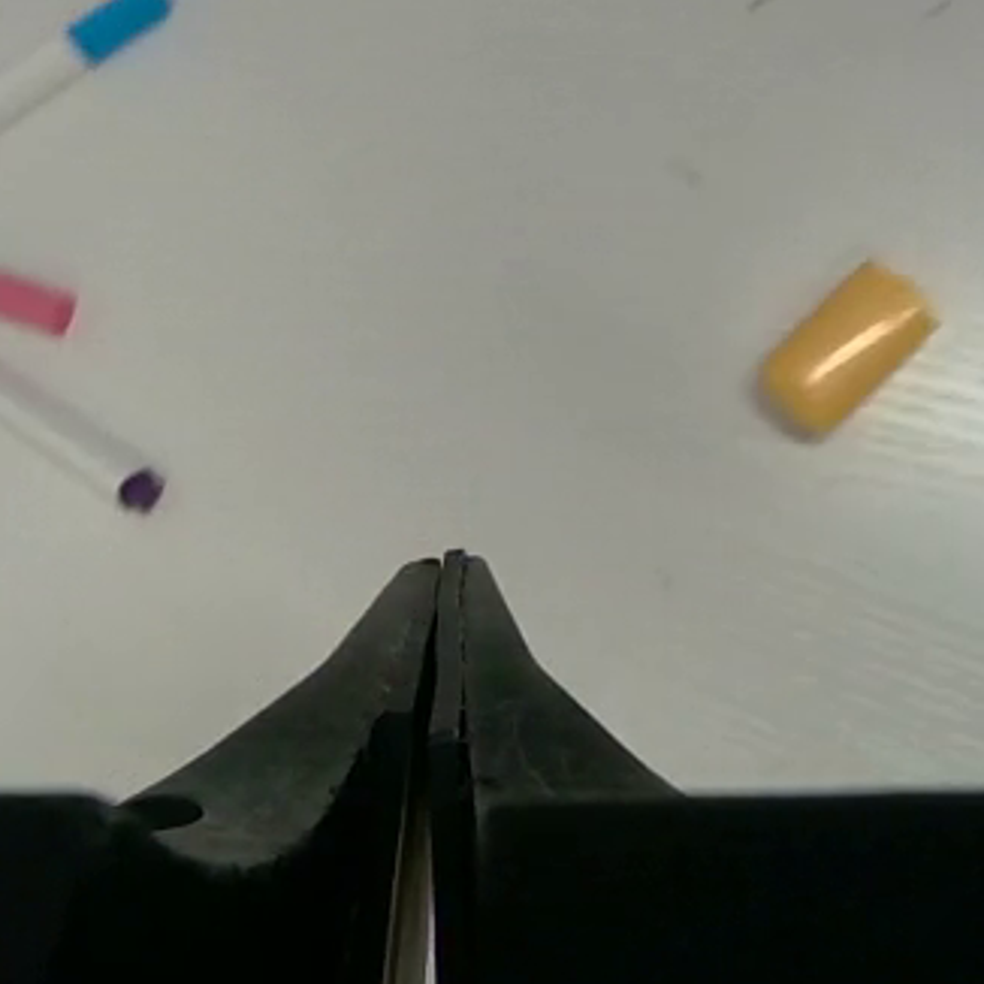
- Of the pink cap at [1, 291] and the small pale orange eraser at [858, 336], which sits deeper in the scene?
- The pink cap.
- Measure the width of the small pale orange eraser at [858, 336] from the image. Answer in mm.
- 24 mm.
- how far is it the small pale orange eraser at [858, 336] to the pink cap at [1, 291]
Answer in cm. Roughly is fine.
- 24 cm.
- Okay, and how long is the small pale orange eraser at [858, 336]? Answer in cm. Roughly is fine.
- 4 cm.
